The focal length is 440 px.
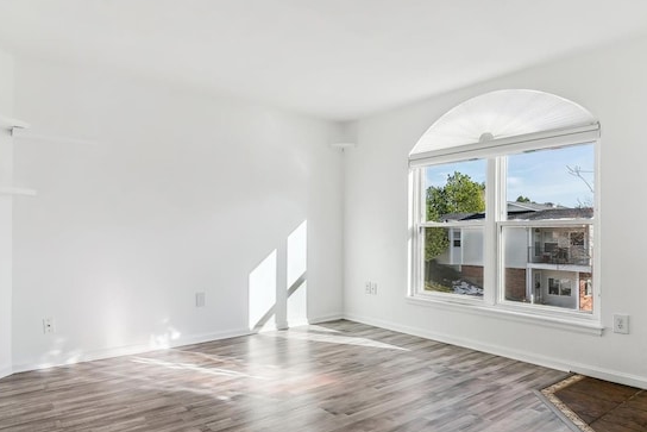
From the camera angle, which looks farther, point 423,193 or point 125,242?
point 423,193

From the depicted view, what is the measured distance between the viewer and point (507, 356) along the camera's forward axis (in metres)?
3.88

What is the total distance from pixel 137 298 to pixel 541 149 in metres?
3.74

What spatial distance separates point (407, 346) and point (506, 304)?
0.98 meters

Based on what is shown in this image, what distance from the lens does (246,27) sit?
291cm

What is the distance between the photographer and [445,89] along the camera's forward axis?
13.9ft

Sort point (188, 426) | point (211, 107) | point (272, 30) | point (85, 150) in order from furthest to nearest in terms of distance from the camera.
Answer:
point (211, 107), point (85, 150), point (272, 30), point (188, 426)

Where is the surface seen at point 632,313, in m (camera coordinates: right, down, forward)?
(2.19, 0.69, 3.19)

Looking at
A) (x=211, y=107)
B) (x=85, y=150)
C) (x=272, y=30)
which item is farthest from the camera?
(x=211, y=107)

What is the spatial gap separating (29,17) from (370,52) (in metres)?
2.29

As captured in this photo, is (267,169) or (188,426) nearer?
(188,426)

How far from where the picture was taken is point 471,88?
4.16m

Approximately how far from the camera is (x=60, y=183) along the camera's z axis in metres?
3.49

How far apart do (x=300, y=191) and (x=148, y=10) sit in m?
2.76

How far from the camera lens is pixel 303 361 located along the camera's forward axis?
12.1 feet

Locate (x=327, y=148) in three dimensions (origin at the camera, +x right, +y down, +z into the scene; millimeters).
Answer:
(46, -825, 5387)

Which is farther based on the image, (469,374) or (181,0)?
(469,374)

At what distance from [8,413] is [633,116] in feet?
15.0

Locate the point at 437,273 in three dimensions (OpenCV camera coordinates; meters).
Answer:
(1.20, 0.61, 4.69)

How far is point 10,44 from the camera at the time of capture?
3126 millimetres

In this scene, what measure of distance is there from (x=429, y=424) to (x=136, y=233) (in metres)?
2.85

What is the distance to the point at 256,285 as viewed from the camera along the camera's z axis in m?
4.67

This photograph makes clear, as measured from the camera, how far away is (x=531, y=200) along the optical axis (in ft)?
12.9
